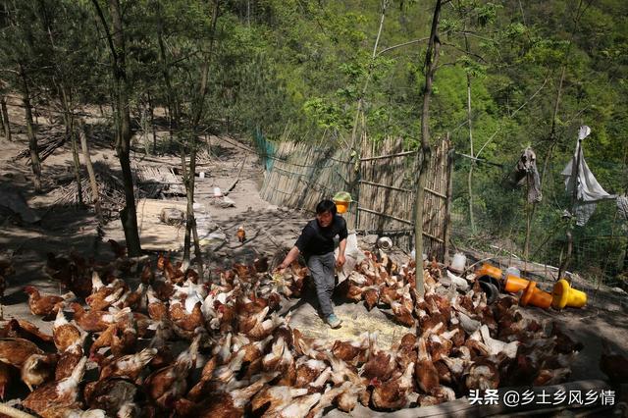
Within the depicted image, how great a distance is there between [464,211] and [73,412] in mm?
10159

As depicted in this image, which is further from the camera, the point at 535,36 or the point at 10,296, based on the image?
the point at 535,36

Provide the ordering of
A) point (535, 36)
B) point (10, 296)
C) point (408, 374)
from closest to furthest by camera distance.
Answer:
point (408, 374), point (10, 296), point (535, 36)

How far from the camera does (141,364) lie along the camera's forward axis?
2838mm

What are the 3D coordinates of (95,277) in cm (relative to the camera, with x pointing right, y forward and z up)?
(-232, 419, -72)

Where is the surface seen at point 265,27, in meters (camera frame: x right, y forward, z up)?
(-4.13, 33.56, 15.41)

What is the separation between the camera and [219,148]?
2220 centimetres

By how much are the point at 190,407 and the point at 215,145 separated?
17895mm

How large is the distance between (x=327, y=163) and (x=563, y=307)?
21.7 feet

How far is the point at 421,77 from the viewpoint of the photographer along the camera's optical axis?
80.3 ft

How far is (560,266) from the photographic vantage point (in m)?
6.75

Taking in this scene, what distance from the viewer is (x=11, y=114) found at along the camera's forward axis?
18.5m

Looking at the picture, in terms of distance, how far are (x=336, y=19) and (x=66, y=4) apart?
11149 millimetres

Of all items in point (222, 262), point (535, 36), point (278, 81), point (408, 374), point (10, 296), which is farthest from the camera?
point (278, 81)

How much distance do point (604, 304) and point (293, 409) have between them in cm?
628

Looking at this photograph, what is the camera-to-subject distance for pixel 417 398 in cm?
329

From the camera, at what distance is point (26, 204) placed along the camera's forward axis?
9328 mm

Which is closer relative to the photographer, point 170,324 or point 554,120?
point 170,324

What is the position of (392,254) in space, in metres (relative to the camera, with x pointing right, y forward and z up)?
(1.51, 7.64, -0.88)

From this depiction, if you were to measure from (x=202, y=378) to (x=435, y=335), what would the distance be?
2276 mm

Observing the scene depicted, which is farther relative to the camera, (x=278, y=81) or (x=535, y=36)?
(x=278, y=81)

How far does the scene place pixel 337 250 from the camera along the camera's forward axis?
20.6 feet

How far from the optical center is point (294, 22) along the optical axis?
1150 inches
